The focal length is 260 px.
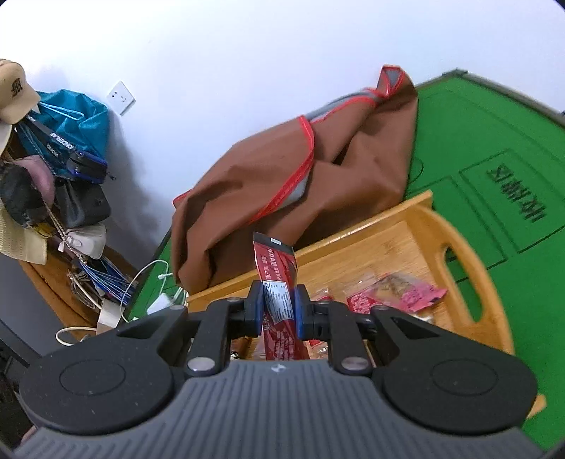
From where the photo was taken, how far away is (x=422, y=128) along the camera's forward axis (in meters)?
0.413

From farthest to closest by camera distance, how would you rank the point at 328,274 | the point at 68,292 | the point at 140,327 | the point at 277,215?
the point at 68,292 → the point at 277,215 → the point at 328,274 → the point at 140,327

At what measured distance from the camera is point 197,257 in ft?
1.096

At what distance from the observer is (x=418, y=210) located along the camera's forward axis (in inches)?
9.84

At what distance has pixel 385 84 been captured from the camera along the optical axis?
510mm

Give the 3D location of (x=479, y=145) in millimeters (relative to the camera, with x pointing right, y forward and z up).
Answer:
(298, 295, 118)

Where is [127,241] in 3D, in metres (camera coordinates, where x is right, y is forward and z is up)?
(-0.706, 1.091, -0.076)

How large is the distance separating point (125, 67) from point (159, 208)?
0.543 metres

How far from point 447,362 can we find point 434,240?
19.8 centimetres

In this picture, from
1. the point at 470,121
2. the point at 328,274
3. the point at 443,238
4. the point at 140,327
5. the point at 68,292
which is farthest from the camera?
the point at 68,292

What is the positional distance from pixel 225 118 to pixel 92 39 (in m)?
0.586

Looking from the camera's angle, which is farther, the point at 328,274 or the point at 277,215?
the point at 277,215

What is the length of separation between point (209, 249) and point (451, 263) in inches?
11.39

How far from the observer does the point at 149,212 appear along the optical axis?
38.15 inches

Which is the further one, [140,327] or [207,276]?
[207,276]

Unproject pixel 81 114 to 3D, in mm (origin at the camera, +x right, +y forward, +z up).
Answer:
(-641, 625, 361)

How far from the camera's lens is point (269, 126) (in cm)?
71.4

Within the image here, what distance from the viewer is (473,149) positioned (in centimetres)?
29.8

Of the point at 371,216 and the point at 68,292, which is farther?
the point at 68,292

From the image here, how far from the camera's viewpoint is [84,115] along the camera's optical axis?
2.102 ft

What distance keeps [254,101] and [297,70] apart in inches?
5.76

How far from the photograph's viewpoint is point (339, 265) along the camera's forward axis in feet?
0.954

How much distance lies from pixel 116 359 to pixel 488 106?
22.92 inches
